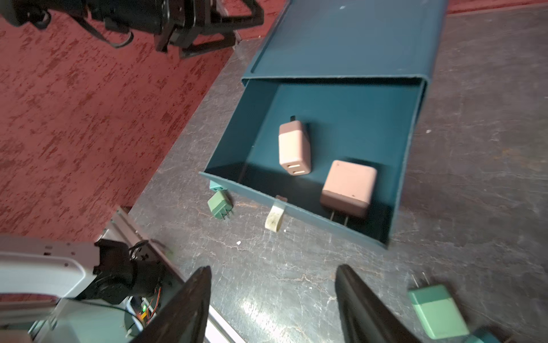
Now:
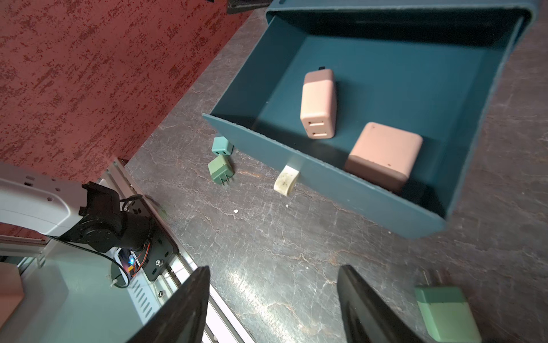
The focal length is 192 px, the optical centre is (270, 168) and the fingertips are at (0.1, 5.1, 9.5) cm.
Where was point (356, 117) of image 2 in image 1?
[327, 153]
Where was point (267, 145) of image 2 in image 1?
[254, 194]
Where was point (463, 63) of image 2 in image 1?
[402, 100]
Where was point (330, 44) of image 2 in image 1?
[299, 91]
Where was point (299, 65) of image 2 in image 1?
[275, 112]
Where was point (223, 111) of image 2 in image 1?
[216, 164]
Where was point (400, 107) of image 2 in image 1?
[359, 141]
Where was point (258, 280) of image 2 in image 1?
[267, 307]
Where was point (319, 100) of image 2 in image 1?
[293, 148]
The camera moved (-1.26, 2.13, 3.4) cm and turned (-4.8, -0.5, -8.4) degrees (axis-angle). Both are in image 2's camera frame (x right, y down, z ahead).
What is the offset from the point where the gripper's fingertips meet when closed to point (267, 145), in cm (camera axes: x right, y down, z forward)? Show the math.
Same point in image 1: (254, 194)
Lens distortion: small, but non-square pixels can throw off triangulation
Depth ~ 14.3 cm
Right of the camera = (x - centre x) * depth / focal length = (267 - 270) * 14.3 / 192 = -0.2 cm
Down from the camera = (y - centre y) * depth / focal length = (145 - 168) * 14.3 / 192 = -1.7 cm
Offset = (right, down, depth) - fingertips = (-0.2, -1.7, 14.3) - (0.1, 5.1, 9.5) = (-0.3, -6.8, 4.8) cm
Between the fingers? no
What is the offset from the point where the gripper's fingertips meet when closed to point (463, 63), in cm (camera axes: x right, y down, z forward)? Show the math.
Same point in image 1: (402, 100)
Lens distortion: small
Without the rotation = (402, 100) rotated by (4.8, 0.5, 8.4) degrees = (419, 102)
Parallax in x = 419 - 463 = -44 px
Pixels from centre = 419 - 270 = 149 px
Depth = (focal length * move right - pixels from centre * move ahead) / parallax = (192 * (-1.26) - 149 * 3.4) / (-44) = (-241.92 - 506.6) / (-44) = -748.52 / (-44) = 17.0 cm
Right of the camera ~ 17.1 cm
Down from the camera ~ -8.7 cm
Offset = (right, down, depth) - fingertips = (17.1, -8.7, 17.0) - (0.1, 5.1, 9.5) = (17.0, -13.8, 7.5) cm
Between the fingers? no
